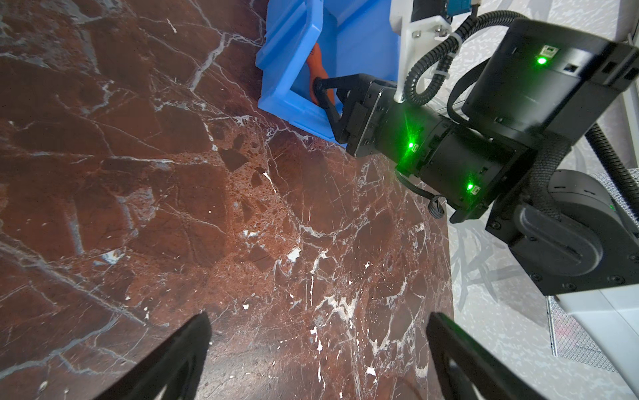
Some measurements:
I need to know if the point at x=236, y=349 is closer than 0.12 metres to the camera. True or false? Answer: false
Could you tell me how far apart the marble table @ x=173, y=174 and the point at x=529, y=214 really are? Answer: 28.0 centimetres
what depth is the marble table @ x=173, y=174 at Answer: 20.5 centimetres
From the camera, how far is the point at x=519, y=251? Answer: 15.9 centimetres
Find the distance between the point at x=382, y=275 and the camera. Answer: 41.5 centimetres
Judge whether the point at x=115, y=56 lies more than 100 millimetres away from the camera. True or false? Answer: true
